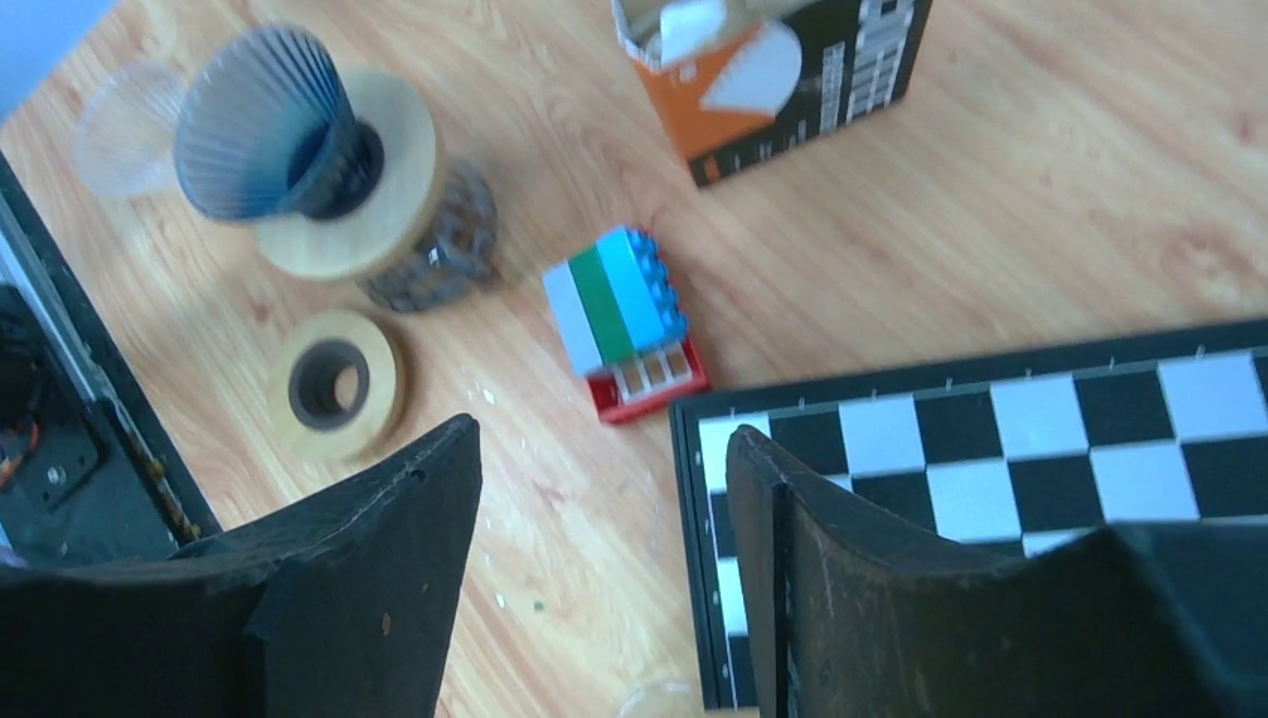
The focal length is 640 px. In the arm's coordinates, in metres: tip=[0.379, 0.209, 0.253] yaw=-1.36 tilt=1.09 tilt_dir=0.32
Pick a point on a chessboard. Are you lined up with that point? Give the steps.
Chessboard: at (1023, 448)
Spot straight below the gripper: (699, 462)
Gap right in the image ≈ 0.153 m
Gap up in the image ≈ 0.005 m
Image right, in the arm's axes = (cos(yaw), sin(yaw)) = (cos(-1.36), sin(-1.36)) = (0.209, -0.978)
Image up, in the arm's axes = (-sin(yaw), cos(yaw)) = (0.978, 0.209)
Move = gap right × image right + gap up × image up = 0.153 × (0.209, -0.978) + 0.005 × (0.978, 0.209) = (0.037, -0.149) m
Target = tip + move = (0.379, 0.209) + (0.037, -0.149) = (0.416, 0.060) m
Length of the move = √(0.037² + (-0.149)²) = 0.154 m
Lined up (within 0.02 m)? 0.154 ≥ 0.02, so no
